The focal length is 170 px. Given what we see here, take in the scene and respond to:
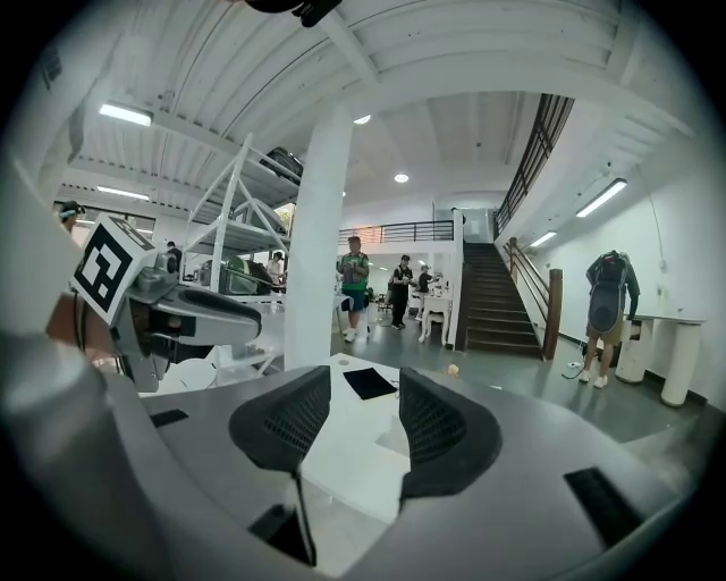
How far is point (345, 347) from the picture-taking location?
237.7 cm

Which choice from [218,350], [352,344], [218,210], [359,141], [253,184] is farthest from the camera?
[359,141]

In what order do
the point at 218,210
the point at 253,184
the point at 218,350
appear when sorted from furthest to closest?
the point at 218,210 → the point at 253,184 → the point at 218,350

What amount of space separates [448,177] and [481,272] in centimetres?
419.5

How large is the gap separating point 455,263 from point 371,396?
2.379 m

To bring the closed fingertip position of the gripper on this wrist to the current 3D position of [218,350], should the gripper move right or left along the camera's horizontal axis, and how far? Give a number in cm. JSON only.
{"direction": "left", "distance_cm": 77.9}

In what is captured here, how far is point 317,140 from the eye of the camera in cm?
106.6

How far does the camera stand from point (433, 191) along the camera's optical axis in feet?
19.814

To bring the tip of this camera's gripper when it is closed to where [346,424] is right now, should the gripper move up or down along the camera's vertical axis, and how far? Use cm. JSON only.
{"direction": "down", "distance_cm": 32.7}

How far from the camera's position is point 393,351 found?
232.3cm

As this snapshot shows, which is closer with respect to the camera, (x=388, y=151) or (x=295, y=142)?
(x=295, y=142)

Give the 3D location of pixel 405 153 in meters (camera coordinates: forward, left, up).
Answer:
(5.049, -1.401, 4.550)

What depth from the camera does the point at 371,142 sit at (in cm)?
470.7

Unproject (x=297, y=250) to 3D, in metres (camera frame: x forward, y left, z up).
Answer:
(1.041, 0.429, 0.219)

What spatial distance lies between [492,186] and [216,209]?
761.8cm

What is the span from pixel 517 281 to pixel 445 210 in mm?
4616

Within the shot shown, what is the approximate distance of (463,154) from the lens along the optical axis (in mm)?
4559

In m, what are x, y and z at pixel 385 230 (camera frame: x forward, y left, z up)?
(7.157, -0.856, 2.308)

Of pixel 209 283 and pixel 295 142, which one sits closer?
pixel 209 283

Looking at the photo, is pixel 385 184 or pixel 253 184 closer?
pixel 253 184

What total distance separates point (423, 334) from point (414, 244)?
4.641m

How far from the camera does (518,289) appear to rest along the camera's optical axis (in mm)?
3011

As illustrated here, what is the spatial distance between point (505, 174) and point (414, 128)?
3.706m

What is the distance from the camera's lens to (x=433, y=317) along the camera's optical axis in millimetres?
2922

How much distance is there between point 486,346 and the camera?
2.198 m

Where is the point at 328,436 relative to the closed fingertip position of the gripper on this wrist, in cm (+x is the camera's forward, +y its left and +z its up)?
(23.7, 8.5, -32.8)

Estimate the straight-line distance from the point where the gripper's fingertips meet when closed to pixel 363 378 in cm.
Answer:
62.9
